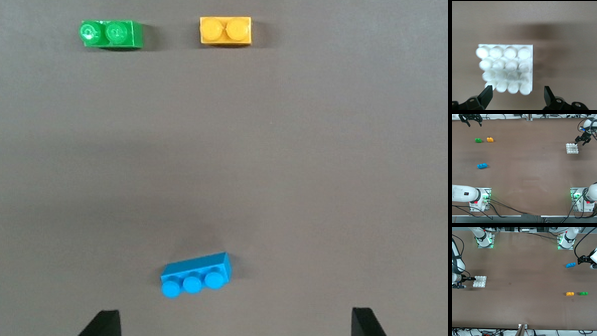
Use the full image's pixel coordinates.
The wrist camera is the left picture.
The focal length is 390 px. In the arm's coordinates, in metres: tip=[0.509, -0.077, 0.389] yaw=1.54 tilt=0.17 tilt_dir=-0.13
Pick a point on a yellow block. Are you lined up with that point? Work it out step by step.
Yellow block: pixel (227, 31)
Spot straight below the gripper: (259, 139)
Error right in the picture ≈ -0.036 m
Error up in the picture ≈ 0.143 m
Picture right, in the arm's axes = (cos(yaw), sin(yaw)) = (cos(1.54), sin(1.54)) = (0.031, 1.000)
Picture up, in the arm's axes = (-sin(yaw), cos(yaw)) = (-1.000, 0.031)
Move = error right × picture right + error up × picture up = -0.036 × (0.031, 1.000) + 0.143 × (-1.000, 0.031) = (-0.144, -0.032) m
New position = tip + move = (0.509, -0.077) + (-0.144, -0.032) = (0.365, -0.109) m
Distance to move = √((-0.144)² + (-0.032)²) = 0.148 m
Lined up (within 0.02 m)? 0.148 ≥ 0.02, so no
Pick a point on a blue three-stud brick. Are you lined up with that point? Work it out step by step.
Blue three-stud brick: pixel (196, 274)
Spot straight below the gripper: (259, 139)
Error right in the picture ≈ -0.094 m
Error up in the picture ≈ -0.190 m
Picture right, in the arm's axes = (cos(yaw), sin(yaw)) = (cos(1.54), sin(1.54)) = (0.031, 1.000)
Picture up, in the arm's axes = (-sin(yaw), cos(yaw)) = (-1.000, 0.031)
Move = error right × picture right + error up × picture up = -0.094 × (0.031, 1.000) + (-0.190) × (-1.000, 0.031) = (0.187, -0.100) m
New position = tip + move = (0.509, -0.077) + (0.187, -0.100) = (0.696, -0.177) m
Distance to move = √(0.187² + (-0.100)²) = 0.212 m
Lined up (within 0.02 m)? 0.212 ≥ 0.02, so no
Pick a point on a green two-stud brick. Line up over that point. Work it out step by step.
Green two-stud brick: pixel (110, 33)
Spot straight below the gripper: (259, 139)
Error right in the picture ≈ -0.179 m
Error up in the picture ≈ 0.144 m
Picture right, in the arm's axes = (cos(yaw), sin(yaw)) = (cos(1.54), sin(1.54)) = (0.031, 1.000)
Picture up, in the arm's axes = (-sin(yaw), cos(yaw)) = (-1.000, 0.031)
Move = error right × picture right + error up × picture up = -0.179 × (0.031, 1.000) + 0.144 × (-1.000, 0.031) = (-0.150, -0.175) m
New position = tip + move = (0.509, -0.077) + (-0.150, -0.175) = (0.359, -0.252) m
Distance to move = √((-0.150)² + (-0.175)²) = 0.230 m
Lined up before moving (within 0.02 m)? 0.230 ≥ 0.02, so no
